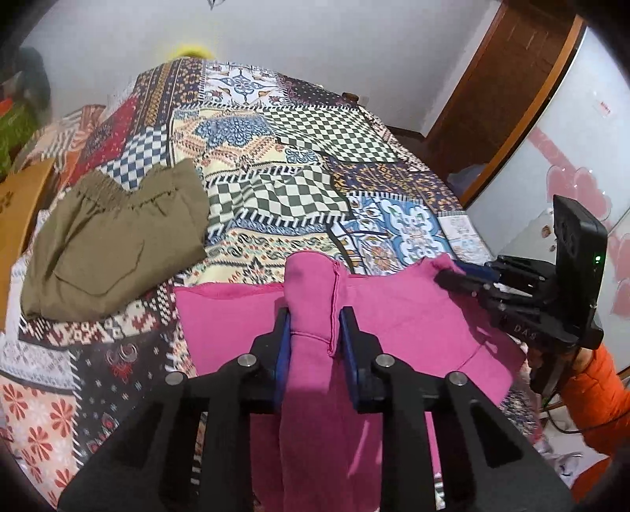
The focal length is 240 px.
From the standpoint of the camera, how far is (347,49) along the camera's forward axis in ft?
3.75

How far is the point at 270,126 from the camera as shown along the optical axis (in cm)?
36.7

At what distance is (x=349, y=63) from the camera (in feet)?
4.08

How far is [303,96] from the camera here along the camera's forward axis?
50.4cm

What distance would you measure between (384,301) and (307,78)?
5.256 ft

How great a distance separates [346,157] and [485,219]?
1.24 metres

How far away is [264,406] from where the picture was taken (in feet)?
0.20

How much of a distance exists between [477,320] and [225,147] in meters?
0.37

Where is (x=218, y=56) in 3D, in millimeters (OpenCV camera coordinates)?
(-528, -1069, 905)

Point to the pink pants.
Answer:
(394, 315)

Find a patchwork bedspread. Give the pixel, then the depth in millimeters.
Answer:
[275, 197], 263 millimeters

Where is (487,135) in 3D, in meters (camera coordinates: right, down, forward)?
(1.401, -0.964, 1.434)

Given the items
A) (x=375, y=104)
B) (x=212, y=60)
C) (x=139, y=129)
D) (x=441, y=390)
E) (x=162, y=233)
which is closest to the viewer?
(x=441, y=390)

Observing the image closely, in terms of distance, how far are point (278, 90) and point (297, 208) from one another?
1.341 feet

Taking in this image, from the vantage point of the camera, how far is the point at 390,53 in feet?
4.04

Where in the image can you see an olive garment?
(105, 239)

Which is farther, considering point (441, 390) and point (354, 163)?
point (354, 163)

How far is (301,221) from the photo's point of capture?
0.27m

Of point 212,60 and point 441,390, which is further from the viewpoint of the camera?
point 212,60

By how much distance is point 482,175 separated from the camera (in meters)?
1.11
